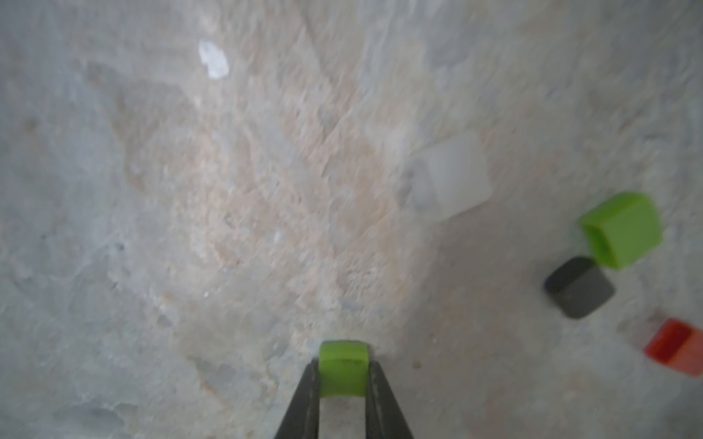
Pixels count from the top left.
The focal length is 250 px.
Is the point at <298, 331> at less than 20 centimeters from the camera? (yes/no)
Yes.
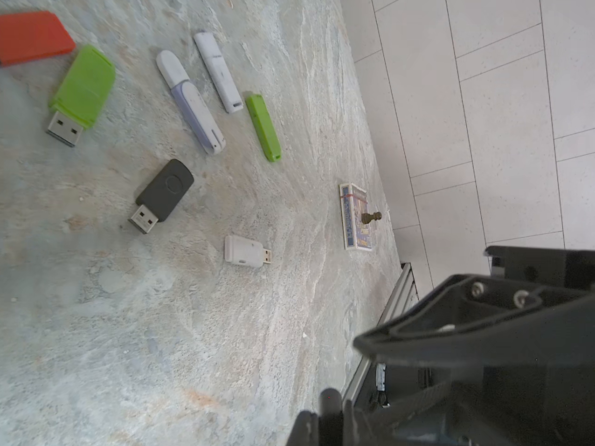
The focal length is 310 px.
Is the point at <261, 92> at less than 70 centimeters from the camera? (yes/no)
Yes.
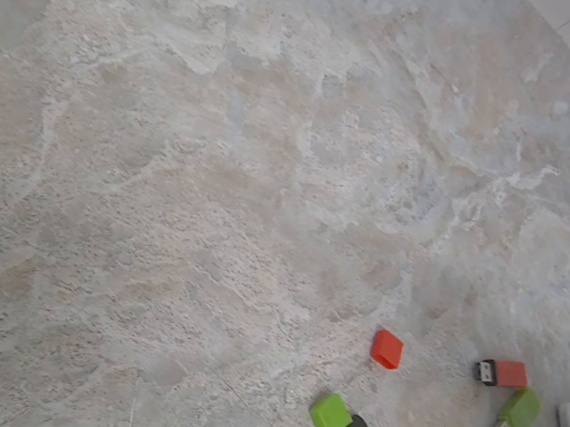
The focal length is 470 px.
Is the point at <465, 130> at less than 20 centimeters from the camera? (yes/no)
No.
